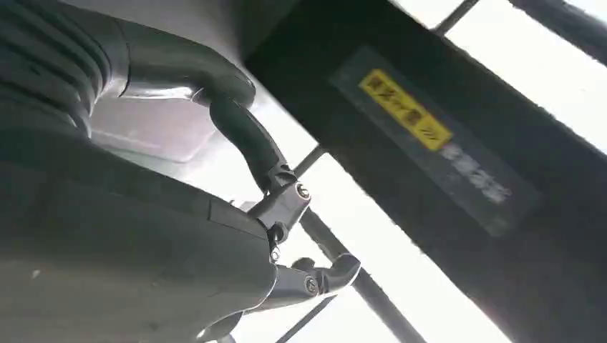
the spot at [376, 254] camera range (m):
2.551
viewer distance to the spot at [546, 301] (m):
0.230
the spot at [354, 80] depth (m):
0.298
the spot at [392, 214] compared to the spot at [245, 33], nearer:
spot at [392, 214]
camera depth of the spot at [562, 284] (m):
0.228
